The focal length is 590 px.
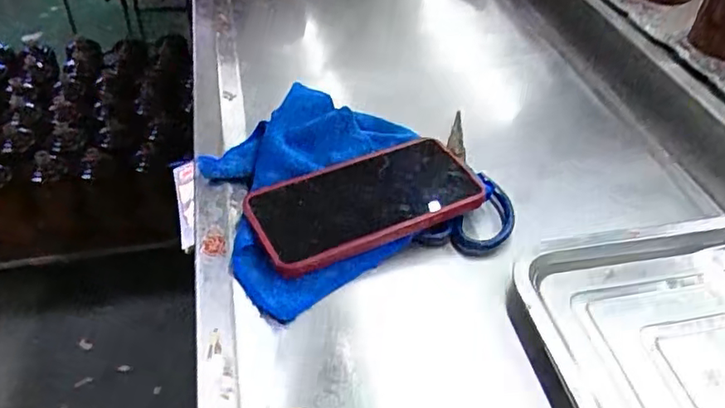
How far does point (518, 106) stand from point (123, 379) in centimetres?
97.9

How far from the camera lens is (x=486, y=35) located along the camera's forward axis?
1.090m

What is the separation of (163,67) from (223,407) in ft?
3.858

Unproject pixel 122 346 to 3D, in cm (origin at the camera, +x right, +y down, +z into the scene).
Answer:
(-45.8, 27.1, 112.1)

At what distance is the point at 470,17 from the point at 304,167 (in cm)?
70.2

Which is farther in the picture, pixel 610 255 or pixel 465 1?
pixel 465 1

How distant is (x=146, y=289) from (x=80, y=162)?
27.3cm

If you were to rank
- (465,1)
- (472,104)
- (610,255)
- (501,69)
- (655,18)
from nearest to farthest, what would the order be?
(610,255), (655,18), (465,1), (501,69), (472,104)

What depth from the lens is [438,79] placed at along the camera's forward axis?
4.151 ft

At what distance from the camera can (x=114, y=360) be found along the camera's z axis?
111.2 cm

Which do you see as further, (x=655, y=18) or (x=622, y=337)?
(x=655, y=18)

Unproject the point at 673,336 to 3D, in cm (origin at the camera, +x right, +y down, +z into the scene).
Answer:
(20.7, 8.8, 39.1)

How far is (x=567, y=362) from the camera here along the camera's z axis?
363mm

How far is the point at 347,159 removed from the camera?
0.466m

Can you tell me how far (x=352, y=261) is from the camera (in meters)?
0.398

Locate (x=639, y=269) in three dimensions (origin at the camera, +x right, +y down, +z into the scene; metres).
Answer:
(0.198, 0.047, 0.422)

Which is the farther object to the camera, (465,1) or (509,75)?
(509,75)

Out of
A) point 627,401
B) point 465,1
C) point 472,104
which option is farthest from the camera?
point 472,104

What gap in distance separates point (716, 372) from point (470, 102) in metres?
0.991

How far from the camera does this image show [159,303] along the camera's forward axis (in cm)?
114.4

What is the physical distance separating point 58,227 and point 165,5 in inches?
47.07

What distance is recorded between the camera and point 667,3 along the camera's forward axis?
2.464 feet

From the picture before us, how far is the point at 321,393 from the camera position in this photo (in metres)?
0.338
